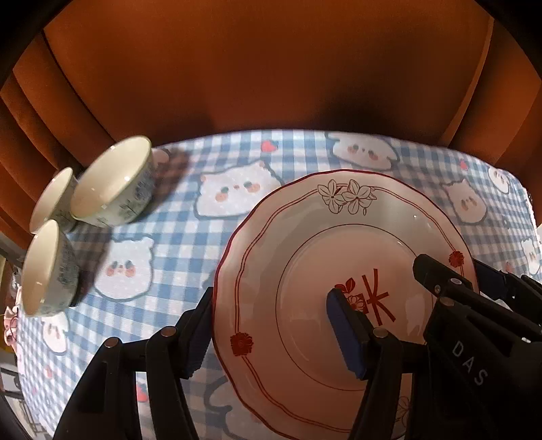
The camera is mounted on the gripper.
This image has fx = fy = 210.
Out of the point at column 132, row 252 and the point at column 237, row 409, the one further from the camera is the point at column 132, row 252.
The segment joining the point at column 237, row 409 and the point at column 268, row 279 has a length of 12.1 cm.
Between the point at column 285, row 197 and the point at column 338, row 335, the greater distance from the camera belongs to the point at column 285, row 197.
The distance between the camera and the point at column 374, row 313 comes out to 12.3 cm.
